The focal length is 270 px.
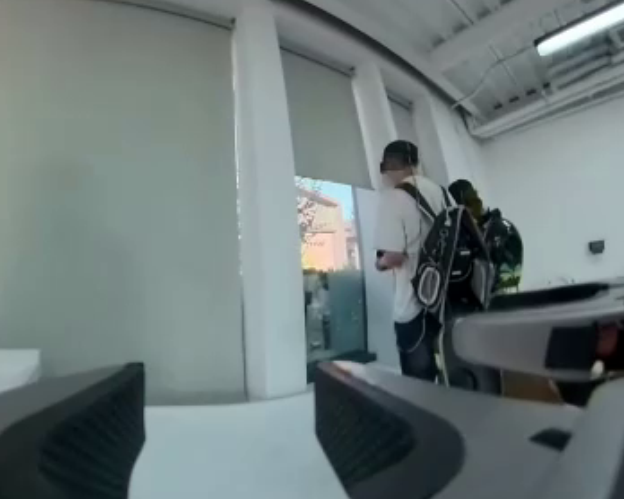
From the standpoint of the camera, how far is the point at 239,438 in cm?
72.3

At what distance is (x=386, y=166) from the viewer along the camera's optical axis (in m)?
1.506

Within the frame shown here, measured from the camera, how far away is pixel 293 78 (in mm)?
1597

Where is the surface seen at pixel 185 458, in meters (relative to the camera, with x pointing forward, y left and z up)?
(0.566, 0.294, -0.560)

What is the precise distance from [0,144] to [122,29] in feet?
2.752

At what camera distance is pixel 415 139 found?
2523 mm

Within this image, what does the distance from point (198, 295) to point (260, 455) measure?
0.646 meters

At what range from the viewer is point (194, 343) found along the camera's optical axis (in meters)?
1.019

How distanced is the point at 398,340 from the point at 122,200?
139.4cm

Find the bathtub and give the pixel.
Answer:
(237, 494)

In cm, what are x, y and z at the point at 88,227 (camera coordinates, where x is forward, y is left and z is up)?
(78.4, 81.6, 7.7)

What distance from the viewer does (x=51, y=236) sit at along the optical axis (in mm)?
687

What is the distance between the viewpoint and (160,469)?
491 mm

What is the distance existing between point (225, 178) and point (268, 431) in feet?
3.407

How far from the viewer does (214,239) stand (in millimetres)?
1121

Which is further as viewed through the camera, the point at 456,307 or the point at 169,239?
the point at 456,307

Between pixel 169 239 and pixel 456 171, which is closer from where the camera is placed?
pixel 169 239

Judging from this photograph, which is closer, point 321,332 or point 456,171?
point 321,332
